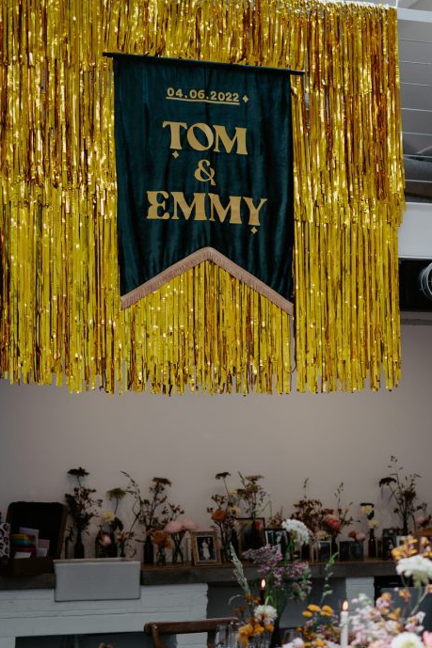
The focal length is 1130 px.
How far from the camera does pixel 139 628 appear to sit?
749cm

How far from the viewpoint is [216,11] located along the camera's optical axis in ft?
19.3

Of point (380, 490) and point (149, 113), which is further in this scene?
point (380, 490)

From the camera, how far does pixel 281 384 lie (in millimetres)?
5725

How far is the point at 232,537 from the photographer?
832cm

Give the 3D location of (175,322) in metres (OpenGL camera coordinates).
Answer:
(-0.20, 0.01, -5.62)

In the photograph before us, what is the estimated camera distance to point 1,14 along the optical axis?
218 inches

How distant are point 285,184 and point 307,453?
3.53 m

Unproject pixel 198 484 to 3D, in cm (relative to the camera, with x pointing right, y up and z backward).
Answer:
(-14, -123, -863)

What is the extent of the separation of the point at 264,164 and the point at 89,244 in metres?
1.03

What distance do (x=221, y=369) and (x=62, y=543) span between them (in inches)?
114

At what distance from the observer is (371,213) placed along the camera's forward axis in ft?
19.5

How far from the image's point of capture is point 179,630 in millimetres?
5671

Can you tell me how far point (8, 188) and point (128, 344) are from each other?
0.94 metres

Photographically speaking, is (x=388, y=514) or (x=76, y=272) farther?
(x=388, y=514)

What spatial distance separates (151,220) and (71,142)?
55 centimetres

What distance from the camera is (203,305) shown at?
5.69 m

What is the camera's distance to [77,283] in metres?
5.51

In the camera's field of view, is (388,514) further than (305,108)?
Yes

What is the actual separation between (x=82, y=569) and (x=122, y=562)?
290 millimetres

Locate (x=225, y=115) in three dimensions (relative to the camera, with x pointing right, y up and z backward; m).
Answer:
(0.05, 1.08, -5.90)
